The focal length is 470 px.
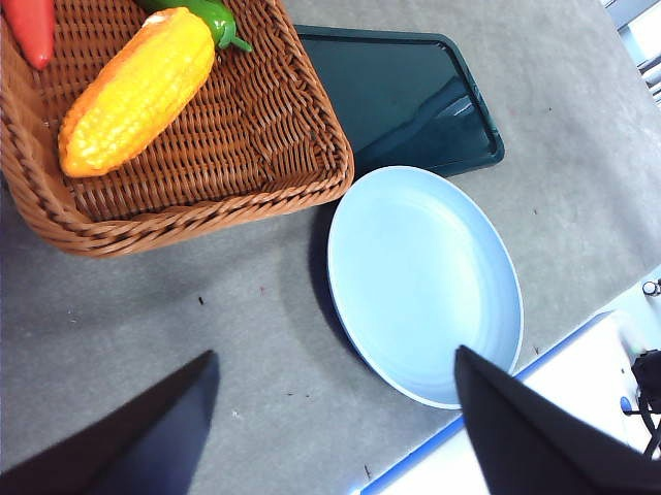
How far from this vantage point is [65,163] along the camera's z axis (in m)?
0.245

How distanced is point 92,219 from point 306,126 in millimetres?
150

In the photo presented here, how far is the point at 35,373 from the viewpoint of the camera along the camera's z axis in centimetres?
24.3

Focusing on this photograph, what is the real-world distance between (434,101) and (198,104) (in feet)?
0.863

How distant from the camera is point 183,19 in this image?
0.966ft

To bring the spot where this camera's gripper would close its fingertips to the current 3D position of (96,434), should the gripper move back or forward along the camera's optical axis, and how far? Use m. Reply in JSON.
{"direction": "back", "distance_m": 0.042}

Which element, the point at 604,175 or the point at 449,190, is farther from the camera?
the point at 604,175

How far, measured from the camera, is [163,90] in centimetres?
27.4

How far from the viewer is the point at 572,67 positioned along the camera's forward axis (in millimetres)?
719

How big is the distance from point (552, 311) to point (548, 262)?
0.058 meters

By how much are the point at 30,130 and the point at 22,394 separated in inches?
5.26

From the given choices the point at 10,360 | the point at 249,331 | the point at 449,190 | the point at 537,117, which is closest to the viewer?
the point at 10,360

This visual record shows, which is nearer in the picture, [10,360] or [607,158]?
[10,360]

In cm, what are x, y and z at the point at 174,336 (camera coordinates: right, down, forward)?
(-9.9, 5.4, 28.5)

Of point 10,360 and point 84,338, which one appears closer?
point 10,360

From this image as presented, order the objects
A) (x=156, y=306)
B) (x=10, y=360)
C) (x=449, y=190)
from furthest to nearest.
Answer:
(x=449, y=190) → (x=156, y=306) → (x=10, y=360)

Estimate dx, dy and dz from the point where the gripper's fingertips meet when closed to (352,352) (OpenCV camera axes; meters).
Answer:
(0.010, 0.047, 0.223)

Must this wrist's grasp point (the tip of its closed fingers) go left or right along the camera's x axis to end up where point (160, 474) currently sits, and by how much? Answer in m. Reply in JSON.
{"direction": "left", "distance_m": 0.035}

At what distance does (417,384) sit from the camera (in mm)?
354

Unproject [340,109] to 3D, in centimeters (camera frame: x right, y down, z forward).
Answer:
(0.2, -12.4, 42.0)

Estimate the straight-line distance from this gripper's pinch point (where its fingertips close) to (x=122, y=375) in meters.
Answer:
0.191

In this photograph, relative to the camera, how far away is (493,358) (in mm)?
402

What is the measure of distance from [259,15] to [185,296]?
20.9cm

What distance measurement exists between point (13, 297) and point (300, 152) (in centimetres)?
19.3

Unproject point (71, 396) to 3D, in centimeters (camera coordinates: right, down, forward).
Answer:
(-14.0, 7.8, 24.8)

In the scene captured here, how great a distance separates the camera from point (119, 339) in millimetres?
269

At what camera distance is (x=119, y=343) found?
26.8 cm
